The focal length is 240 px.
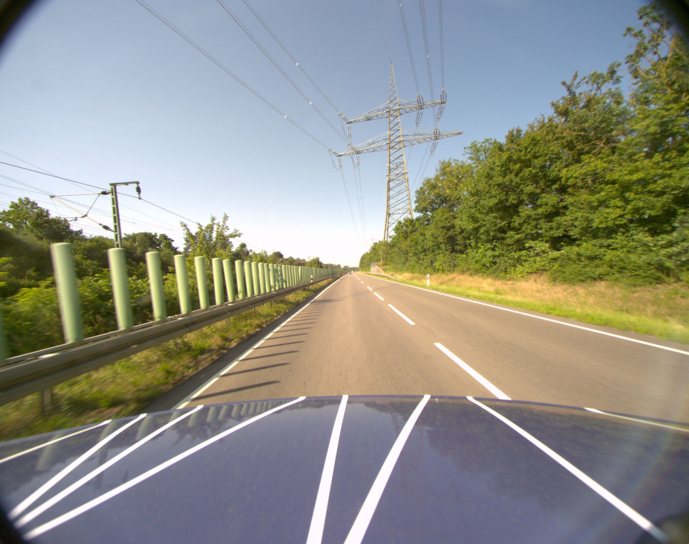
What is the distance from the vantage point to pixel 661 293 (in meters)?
7.91

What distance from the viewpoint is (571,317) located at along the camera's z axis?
7548 millimetres

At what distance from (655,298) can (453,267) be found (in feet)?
52.5

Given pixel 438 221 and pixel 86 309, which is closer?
pixel 86 309

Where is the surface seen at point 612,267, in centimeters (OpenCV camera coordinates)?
(1036, -30, 942)

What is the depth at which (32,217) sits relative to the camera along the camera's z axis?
110ft

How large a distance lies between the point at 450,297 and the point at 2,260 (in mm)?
41652

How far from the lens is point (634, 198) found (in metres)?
8.57

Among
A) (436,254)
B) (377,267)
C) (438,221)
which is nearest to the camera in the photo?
(438,221)

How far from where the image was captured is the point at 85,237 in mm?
35012

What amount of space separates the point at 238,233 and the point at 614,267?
15.2m

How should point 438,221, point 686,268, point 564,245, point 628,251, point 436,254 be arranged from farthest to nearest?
point 436,254
point 438,221
point 564,245
point 628,251
point 686,268

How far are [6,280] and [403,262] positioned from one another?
47431mm

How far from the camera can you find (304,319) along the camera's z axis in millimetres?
8644

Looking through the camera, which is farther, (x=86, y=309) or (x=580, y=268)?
(x=580, y=268)

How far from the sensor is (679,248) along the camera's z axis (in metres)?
8.00

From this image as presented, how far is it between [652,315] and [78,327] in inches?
579

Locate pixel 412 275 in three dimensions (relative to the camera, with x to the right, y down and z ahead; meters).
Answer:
(9.76, 0.07, 35.57)

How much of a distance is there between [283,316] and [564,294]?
12.1 m

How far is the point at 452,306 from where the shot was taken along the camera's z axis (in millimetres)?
10724

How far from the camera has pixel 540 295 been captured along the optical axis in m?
11.5

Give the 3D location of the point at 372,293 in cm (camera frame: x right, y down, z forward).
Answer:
(190, 134, 1717)

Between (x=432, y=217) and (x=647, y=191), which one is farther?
(x=432, y=217)
